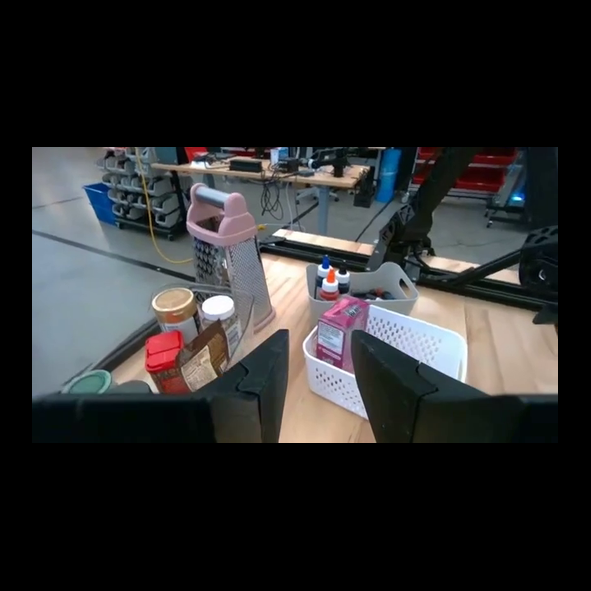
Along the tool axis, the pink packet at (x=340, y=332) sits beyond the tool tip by 0.197 m.
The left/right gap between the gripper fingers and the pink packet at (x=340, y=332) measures 0.042 m right.
